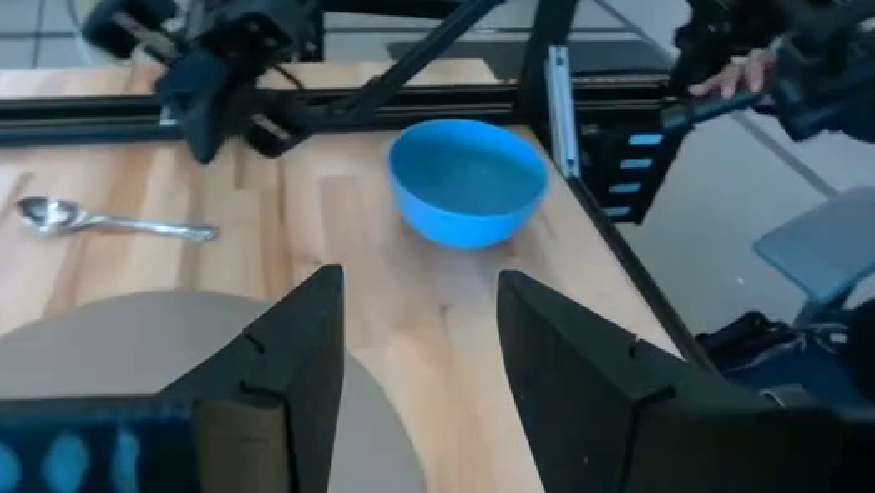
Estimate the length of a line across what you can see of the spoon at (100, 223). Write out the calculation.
Physical span ≈ 17.3 cm
Edge pixels: (19, 211), (206, 240)
Span in pixels = √((206 - 19)² + (240 - 211)²) = 189 px
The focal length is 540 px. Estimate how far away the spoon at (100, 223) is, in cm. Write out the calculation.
Depth = focal length × physical span / span in pixels = 540 × 17.3 / 189 = 49.4 cm
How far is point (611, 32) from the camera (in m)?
2.98
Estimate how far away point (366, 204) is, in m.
0.56
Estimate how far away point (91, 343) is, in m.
0.41
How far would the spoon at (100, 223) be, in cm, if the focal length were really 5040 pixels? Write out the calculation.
Depth = focal length × physical span / span in pixels = 5040 × 17.3 / 189 = 461.3 cm
